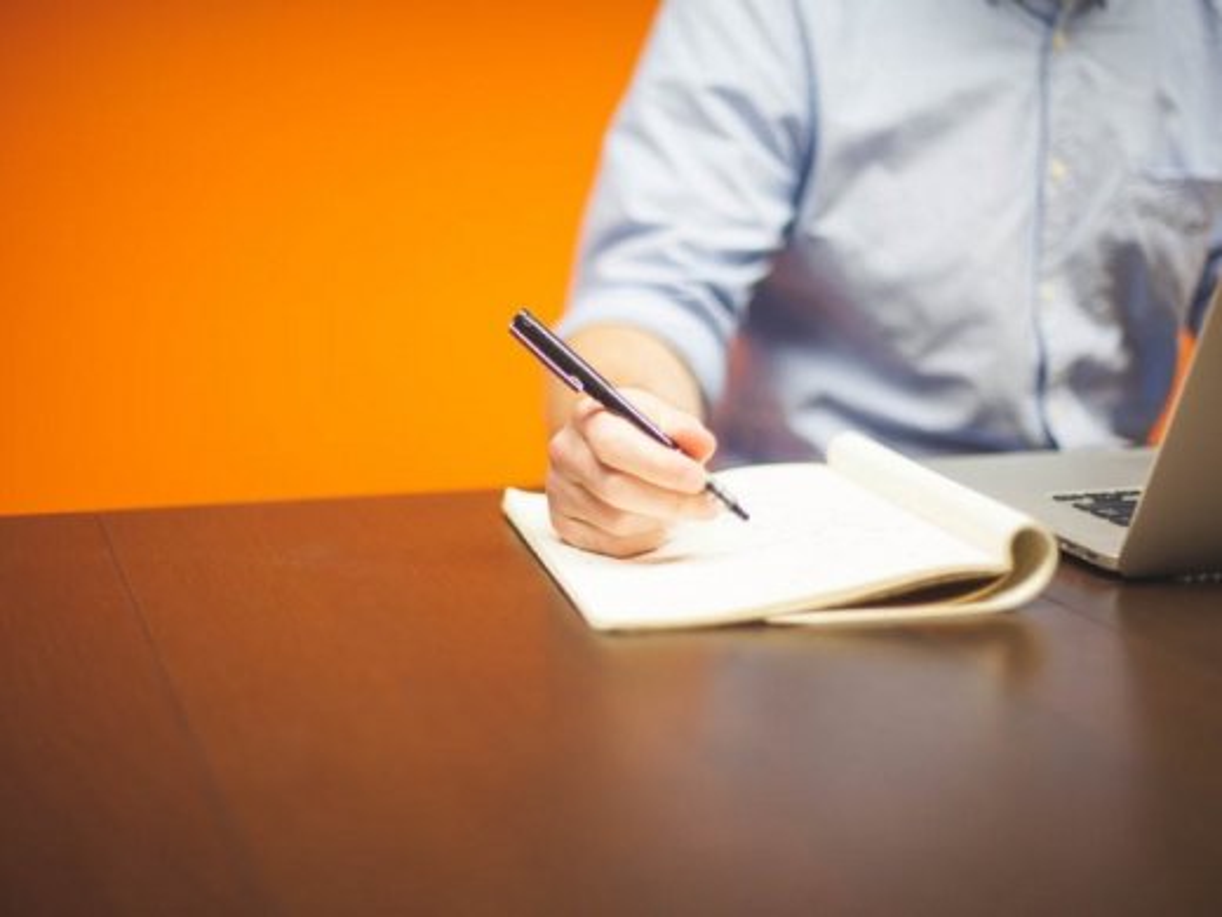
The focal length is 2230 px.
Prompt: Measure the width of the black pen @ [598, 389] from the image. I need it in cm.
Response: 0.9cm wide.

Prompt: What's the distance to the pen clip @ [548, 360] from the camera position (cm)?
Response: Close to 93.7cm.

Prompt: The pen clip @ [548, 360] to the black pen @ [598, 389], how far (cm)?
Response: My estimate is 3.2cm.

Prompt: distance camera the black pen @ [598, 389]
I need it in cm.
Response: It's roughly 91.7cm from the lens.

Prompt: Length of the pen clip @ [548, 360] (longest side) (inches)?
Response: Roughly 1.6in.

